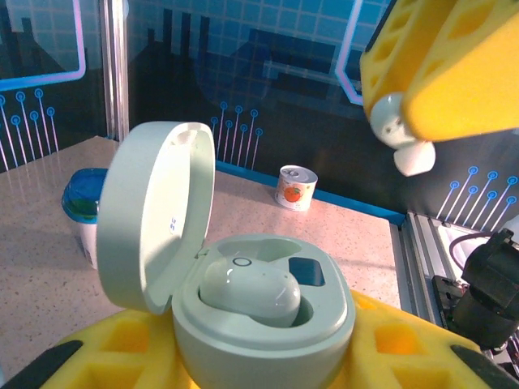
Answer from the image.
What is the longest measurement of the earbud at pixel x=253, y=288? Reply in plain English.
I'd put the earbud at pixel x=253, y=288 at 0.020 metres.
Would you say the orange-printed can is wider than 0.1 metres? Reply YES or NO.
NO
